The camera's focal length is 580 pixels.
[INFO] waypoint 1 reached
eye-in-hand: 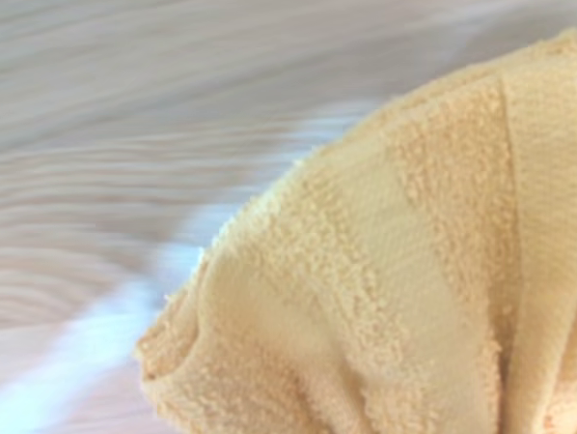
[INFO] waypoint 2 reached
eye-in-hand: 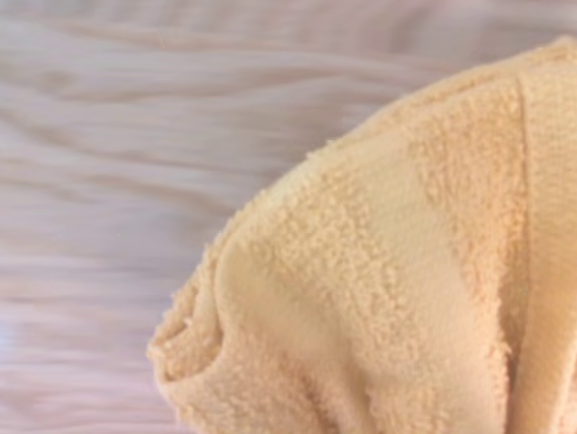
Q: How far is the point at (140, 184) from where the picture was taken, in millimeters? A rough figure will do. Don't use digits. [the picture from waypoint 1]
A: one hundred sixty-seven millimetres
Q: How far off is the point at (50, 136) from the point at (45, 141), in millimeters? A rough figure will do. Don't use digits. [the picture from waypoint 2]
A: two millimetres
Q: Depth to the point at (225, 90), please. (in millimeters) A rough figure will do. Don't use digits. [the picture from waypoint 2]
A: one hundred seventy-four millimetres
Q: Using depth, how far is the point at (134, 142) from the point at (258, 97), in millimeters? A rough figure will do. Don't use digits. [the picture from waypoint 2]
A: forty millimetres
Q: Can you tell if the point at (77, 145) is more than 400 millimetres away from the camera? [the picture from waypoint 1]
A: nope
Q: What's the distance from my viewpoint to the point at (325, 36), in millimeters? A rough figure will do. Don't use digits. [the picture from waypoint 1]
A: one hundred sixty-four millimetres
